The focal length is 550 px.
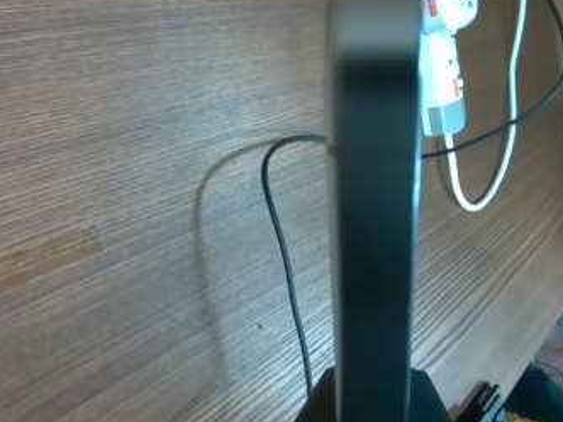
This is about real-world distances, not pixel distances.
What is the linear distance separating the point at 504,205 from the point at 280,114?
38.2 cm

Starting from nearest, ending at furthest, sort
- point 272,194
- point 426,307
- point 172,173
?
point 172,173, point 272,194, point 426,307

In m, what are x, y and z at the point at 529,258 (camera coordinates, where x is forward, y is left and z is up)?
(0.718, -0.343, -0.067)

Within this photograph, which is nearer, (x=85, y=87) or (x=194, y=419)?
(x=85, y=87)

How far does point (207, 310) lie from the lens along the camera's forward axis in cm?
37.4

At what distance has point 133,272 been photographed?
0.340 m

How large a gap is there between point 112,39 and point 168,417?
0.227m

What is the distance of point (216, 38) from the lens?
37.4 centimetres

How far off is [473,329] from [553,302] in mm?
254

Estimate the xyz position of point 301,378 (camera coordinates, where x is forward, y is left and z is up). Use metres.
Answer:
(0.431, -0.016, -0.130)

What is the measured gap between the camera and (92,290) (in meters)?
0.325

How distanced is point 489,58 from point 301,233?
0.372 meters

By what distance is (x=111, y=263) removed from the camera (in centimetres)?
33.1

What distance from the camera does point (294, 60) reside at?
421 mm

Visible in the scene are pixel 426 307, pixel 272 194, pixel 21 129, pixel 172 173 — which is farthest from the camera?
pixel 426 307

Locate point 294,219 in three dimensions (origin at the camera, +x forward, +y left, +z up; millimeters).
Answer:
(423, -11, -6)

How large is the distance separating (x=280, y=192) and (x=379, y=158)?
1.183ft

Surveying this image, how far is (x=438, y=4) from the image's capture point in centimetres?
47.4

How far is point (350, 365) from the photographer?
6.4 centimetres

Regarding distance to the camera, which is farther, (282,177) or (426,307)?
(426,307)

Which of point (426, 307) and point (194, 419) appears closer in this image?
point (194, 419)

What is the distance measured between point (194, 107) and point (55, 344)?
0.158 meters

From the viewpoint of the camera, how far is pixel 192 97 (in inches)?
14.30
